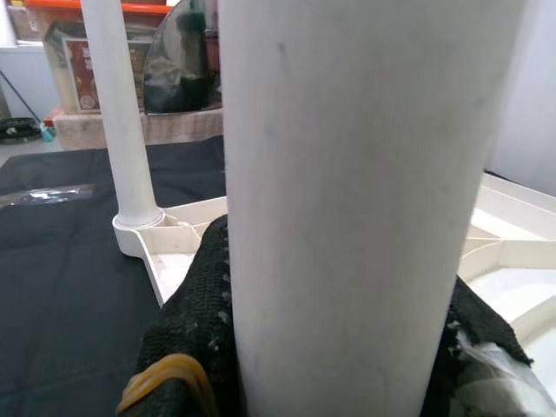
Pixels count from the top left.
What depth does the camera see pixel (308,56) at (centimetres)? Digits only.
4.8
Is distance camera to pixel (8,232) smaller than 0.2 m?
no
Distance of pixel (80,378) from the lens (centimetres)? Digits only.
22.7
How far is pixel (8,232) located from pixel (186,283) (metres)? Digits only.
0.407
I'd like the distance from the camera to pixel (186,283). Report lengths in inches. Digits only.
2.6
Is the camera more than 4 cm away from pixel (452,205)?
yes
